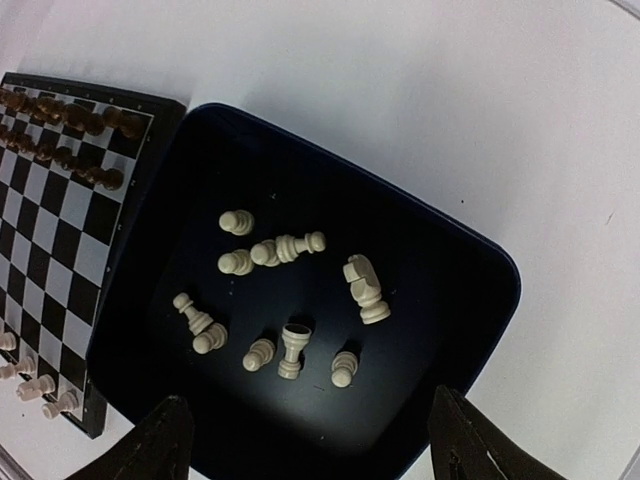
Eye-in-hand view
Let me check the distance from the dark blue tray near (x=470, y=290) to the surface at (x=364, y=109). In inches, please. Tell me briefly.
Around 5.0in, point to point.

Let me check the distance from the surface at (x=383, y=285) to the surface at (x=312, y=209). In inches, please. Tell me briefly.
Around 2.4in, point to point.

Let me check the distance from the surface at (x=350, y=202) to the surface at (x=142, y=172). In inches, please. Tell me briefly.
Around 5.5in, point to point.

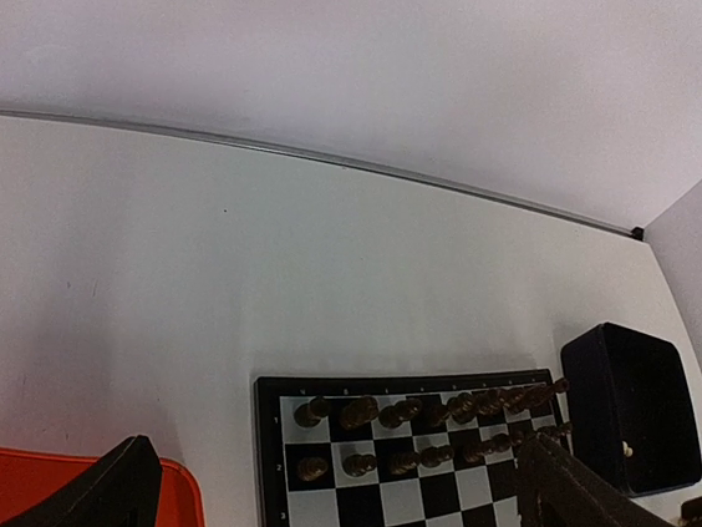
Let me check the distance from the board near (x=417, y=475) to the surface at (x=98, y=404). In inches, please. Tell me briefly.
Around 8.8in, point to point.

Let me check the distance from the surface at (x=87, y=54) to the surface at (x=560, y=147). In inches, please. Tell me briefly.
Around 22.0in, point to point.

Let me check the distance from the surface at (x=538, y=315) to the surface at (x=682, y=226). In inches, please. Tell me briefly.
Around 18.7in, point to point.

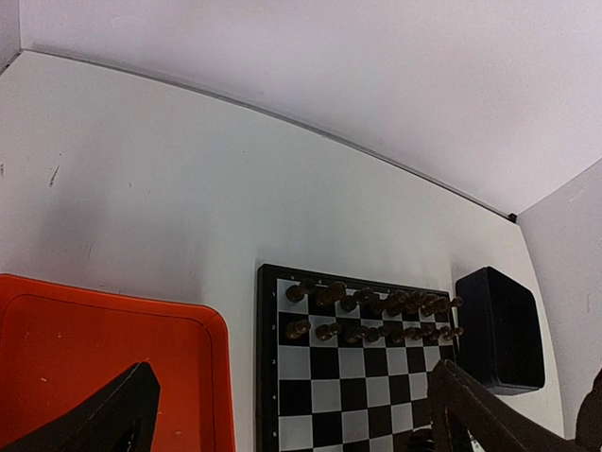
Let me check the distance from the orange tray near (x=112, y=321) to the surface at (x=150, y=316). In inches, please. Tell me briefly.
Around 1.3in, point to point.

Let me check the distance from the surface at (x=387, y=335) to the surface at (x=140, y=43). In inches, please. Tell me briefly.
Around 18.4in, point to point.

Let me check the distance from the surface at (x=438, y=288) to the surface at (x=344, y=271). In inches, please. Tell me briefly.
Around 6.8in, point to point.

